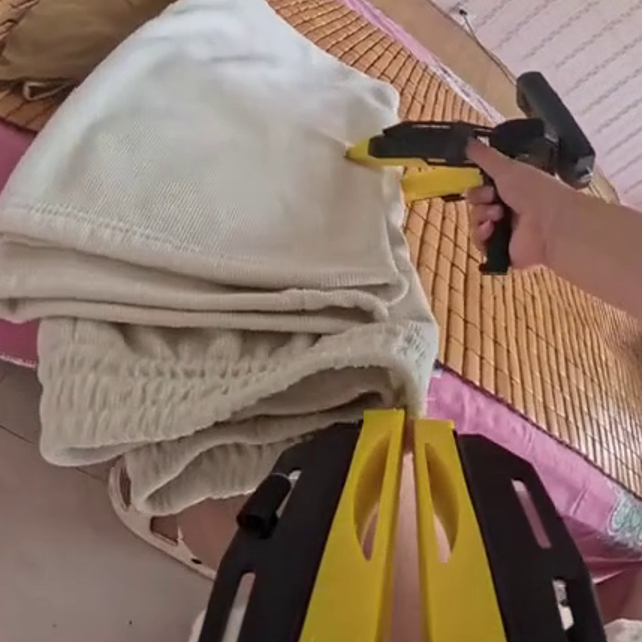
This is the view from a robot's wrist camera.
### In this picture, how far from the camera is the spot at pixel [334, 614]? Say it as you would aloud.
six centimetres

### how far apart the spot at pixel [530, 566] and the spot at pixel [463, 505]
Say it as you would aloud.
two centimetres

### What is the distance between the spot at pixel [594, 312] and the spot at pixel [421, 222], measured point to point? Say it as you would aloud.
forty-nine centimetres

### Can you tell how far the spot at pixel [421, 222] is from the camera? Say it as you would aloud.
fifty-one centimetres

### 10 centimetres — is the spot at pixel [466, 558] closer than that to the camera? (Y/N)
Y

### Distance, the spot at pixel [267, 537] to the spot at pixel [466, 558]? Say it as you would aloud.
four centimetres

### How far is the spot at pixel [594, 312] from me, looking through this camera? Say it as you would aloud.
seventy-four centimetres

